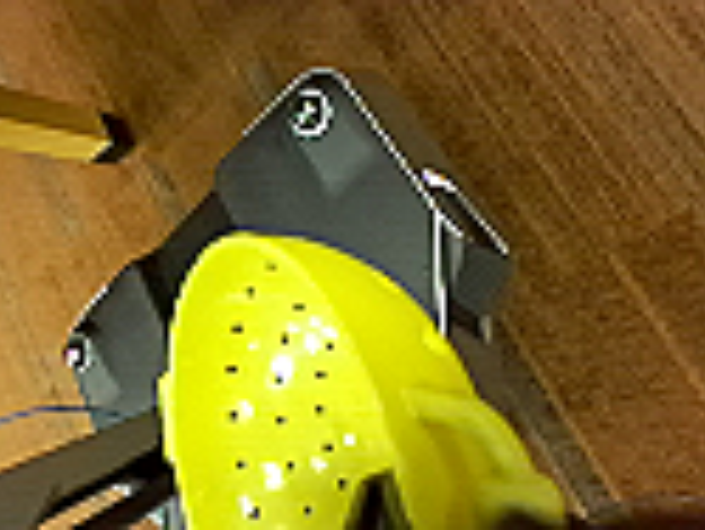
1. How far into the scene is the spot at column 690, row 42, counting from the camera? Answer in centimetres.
66.2
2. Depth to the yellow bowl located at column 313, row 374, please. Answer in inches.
6.8
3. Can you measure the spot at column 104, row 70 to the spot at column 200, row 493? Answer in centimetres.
121.4
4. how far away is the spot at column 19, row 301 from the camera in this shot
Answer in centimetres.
138.8
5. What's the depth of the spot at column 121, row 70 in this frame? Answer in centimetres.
113.1
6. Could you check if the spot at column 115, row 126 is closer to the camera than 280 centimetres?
Yes.
